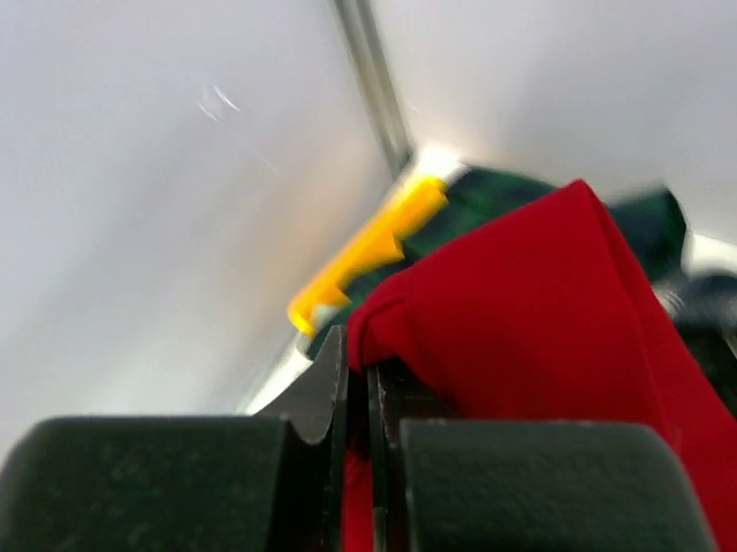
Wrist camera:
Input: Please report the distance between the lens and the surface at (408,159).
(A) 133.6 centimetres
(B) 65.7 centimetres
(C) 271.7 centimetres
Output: B
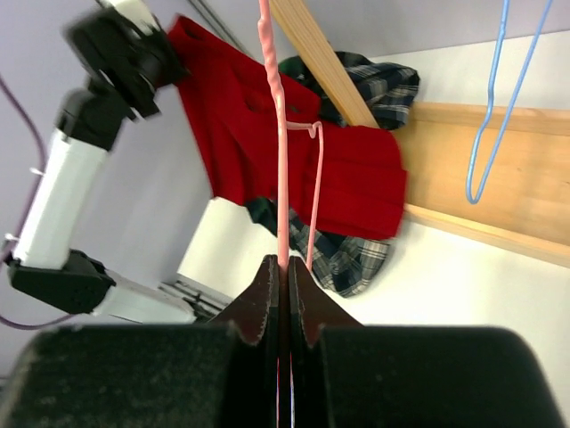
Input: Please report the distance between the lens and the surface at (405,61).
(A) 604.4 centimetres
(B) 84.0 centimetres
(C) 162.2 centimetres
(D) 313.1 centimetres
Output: B
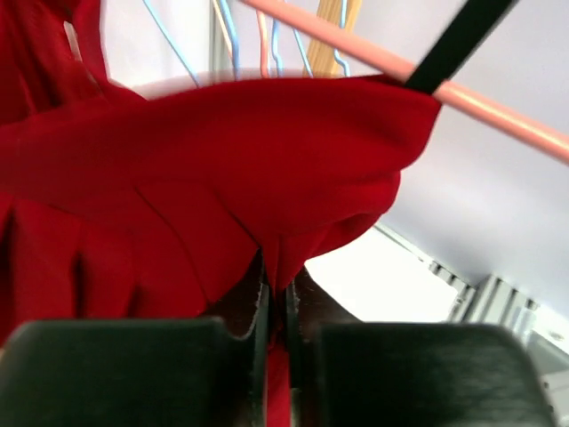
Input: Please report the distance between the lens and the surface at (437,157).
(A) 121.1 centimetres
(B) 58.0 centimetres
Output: B
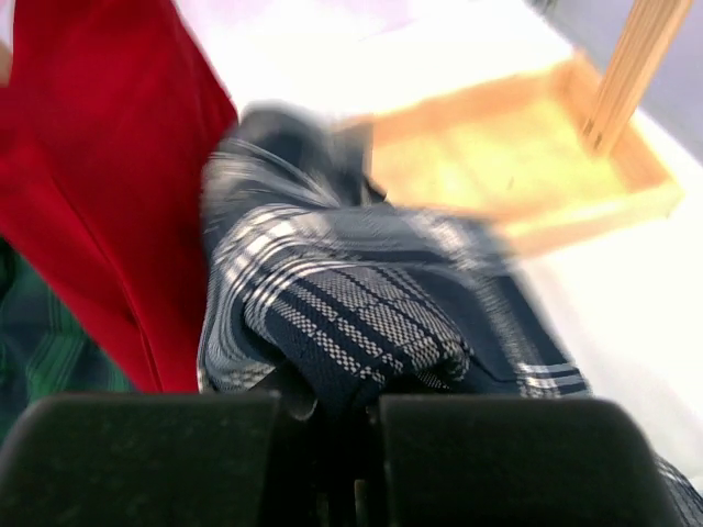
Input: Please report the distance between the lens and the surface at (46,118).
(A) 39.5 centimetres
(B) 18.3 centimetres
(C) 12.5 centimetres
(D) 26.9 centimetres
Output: B
